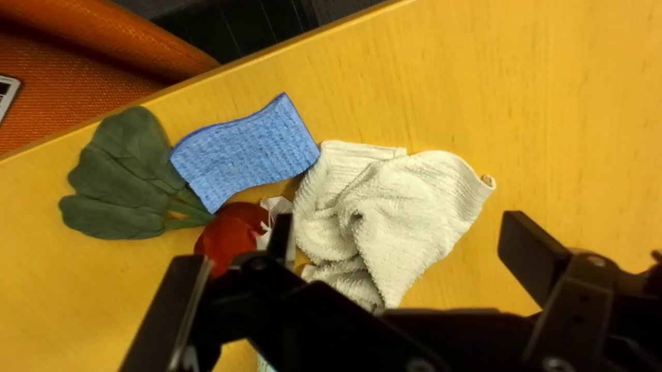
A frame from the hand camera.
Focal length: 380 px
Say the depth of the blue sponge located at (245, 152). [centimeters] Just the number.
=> 31.2
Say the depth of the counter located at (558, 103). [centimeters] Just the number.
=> 36.9
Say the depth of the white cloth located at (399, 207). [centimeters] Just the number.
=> 34.9
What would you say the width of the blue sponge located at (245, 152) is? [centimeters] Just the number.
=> 5.7
